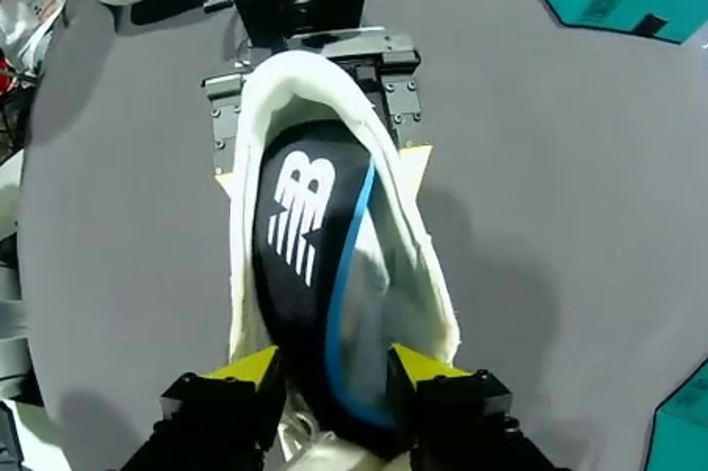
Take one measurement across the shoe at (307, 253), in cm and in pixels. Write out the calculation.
True size ≈ 8.2 cm
Endpoints: (231, 254), (434, 252)
Apparent size = √((434 - 231)² + (254 - 252)²) = 203 px
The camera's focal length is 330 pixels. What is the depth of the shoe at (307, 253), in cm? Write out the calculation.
Distance from the camera = focal length · true size / apparent size = 330 · 8.2 / 203 = 13.3 cm
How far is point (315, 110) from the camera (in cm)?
13.3
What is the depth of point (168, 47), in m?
0.254
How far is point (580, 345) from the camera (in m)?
0.190
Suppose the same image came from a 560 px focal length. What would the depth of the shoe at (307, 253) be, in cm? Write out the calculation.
Distance from the camera = focal length · true size / apparent size = 560 · 8.2 / 203 = 22.6 cm
